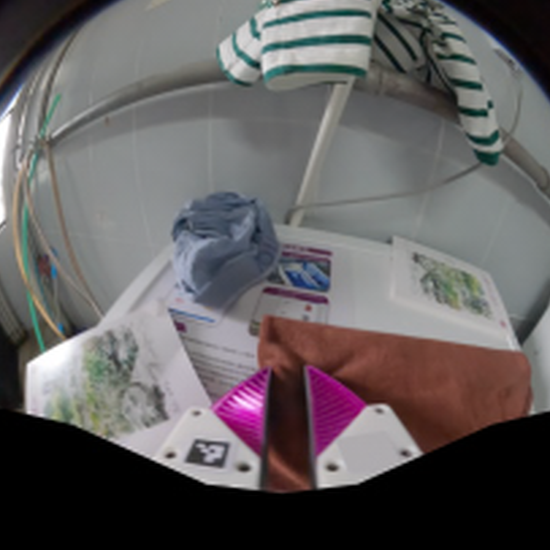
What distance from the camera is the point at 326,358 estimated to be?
196 millimetres

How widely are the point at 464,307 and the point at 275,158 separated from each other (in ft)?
1.282

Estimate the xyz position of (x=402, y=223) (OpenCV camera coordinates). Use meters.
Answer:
(0.234, -0.096, 0.386)

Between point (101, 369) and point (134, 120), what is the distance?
0.496 metres

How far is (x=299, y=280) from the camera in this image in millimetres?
304

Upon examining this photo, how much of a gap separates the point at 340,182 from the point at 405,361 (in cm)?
30.4

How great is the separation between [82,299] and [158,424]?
1083mm

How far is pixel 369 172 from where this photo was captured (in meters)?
0.350

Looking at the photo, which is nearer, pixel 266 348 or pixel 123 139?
pixel 266 348

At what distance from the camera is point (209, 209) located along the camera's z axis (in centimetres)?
34.0

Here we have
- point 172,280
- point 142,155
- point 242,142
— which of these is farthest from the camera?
point 142,155

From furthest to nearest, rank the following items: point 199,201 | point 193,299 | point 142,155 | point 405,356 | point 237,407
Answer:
point 142,155 > point 199,201 > point 193,299 > point 405,356 > point 237,407

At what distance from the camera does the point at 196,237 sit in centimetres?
30.8

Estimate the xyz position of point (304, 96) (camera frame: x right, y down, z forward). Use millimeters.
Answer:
(45, -289, 298)

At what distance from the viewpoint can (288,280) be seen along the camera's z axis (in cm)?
30.3

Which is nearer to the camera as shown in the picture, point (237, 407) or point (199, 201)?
point (237, 407)

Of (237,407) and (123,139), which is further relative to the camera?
(123,139)

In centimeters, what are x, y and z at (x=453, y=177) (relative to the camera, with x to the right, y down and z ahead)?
(25.6, -14.3, 24.5)

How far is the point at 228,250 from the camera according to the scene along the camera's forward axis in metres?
0.280

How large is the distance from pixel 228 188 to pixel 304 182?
16.6 cm

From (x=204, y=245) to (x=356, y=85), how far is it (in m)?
0.285

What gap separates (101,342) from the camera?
0.188m

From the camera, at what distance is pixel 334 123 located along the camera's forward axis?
0.771ft
